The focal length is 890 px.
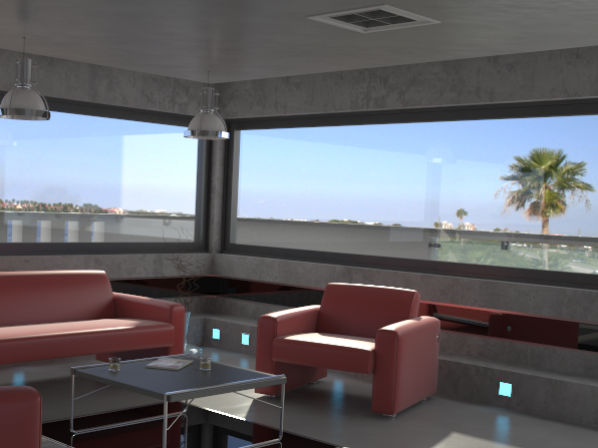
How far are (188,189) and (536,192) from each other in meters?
3.84

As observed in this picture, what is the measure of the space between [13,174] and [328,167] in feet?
10.2

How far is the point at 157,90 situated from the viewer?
920cm

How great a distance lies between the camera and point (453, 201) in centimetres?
816

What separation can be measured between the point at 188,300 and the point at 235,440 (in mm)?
4104

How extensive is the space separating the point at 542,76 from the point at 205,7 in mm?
3366

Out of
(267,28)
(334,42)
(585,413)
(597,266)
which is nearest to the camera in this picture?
(267,28)

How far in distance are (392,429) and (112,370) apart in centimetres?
202

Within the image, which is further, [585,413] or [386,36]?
[585,413]

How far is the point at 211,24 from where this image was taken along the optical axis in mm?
5649

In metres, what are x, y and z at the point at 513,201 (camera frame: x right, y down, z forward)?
(1.81, -0.18, 7.79)

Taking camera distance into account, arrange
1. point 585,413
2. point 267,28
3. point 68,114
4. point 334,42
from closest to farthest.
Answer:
point 267,28 < point 334,42 < point 585,413 < point 68,114

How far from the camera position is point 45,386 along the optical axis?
6947 millimetres

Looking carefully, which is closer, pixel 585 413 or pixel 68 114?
pixel 585 413

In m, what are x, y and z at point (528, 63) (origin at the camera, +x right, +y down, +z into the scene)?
(1.84, -1.29, 7.53)

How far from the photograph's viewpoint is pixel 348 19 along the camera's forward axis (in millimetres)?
5510

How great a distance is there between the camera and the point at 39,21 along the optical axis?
5.67 metres

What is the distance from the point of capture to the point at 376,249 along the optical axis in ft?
28.5

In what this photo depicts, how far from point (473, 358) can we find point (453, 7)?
11.7ft

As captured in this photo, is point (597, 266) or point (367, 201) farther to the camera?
point (367, 201)

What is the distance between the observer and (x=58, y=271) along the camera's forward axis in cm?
754

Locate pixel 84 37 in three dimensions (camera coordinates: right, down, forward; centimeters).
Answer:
(-149, -130, 620)

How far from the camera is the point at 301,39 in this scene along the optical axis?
6084mm
